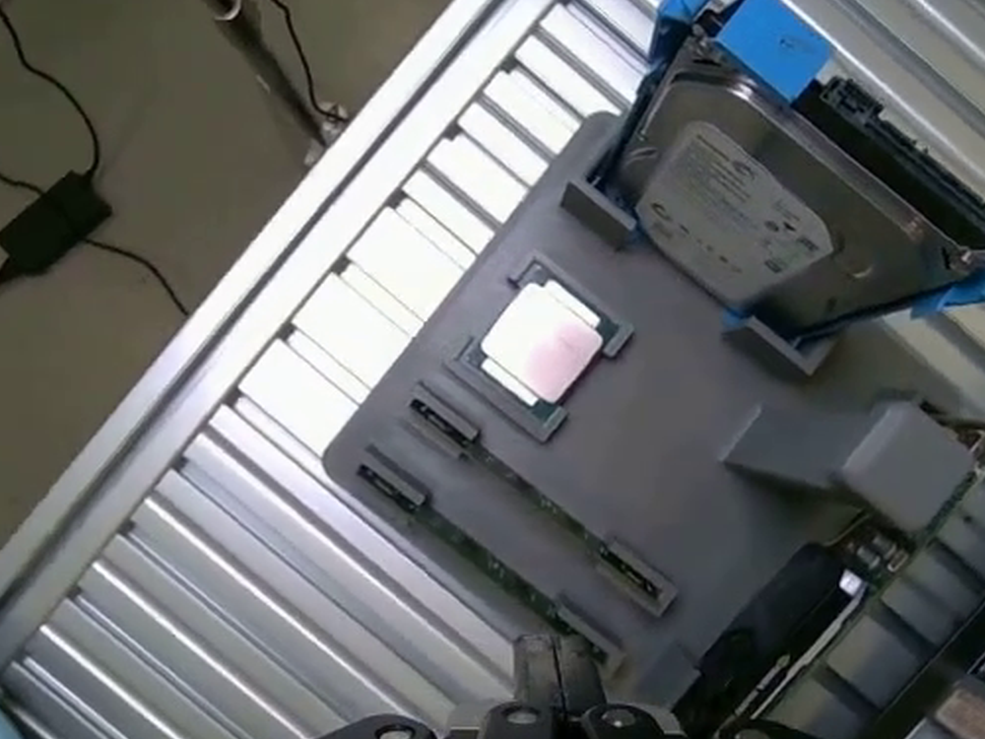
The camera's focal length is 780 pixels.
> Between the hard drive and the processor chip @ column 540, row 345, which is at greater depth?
the processor chip
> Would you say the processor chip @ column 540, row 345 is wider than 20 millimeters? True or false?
true
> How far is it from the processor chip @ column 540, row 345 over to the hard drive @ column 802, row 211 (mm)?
130 millimeters
